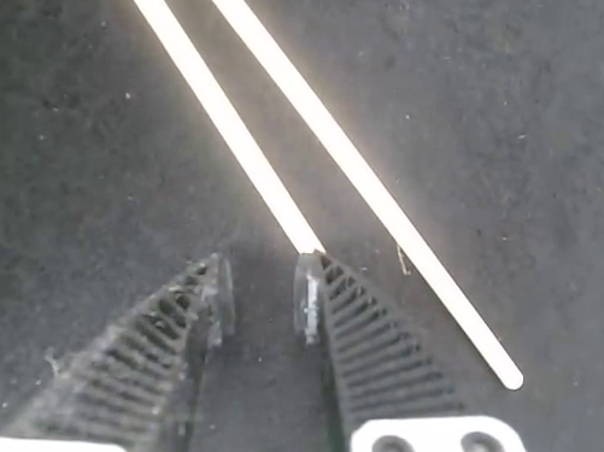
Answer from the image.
Query: Give me the depth of pixel x=449, y=88.
Result: 153mm
Query: depth from camera for pixel x=261, y=405
Result: 144mm
Query: Need the farther of pixel x=64, y=69 and pixel x=428, y=418 from the camera.
Result: pixel x=64, y=69
Query: Can you tell if pixel x=527, y=408 is more than 400mm away from the camera? (Y/N)
Result: N
Query: Which of pixel x=170, y=334 and pixel x=469, y=334 is the camera farther from?
Result: pixel x=469, y=334
Query: Please estimate how far pixel x=64, y=69 lies from pixel x=527, y=408.
Result: 157mm
Query: For the log: distance between pixel x=469, y=334 and pixel x=261, y=405?
Result: 62mm
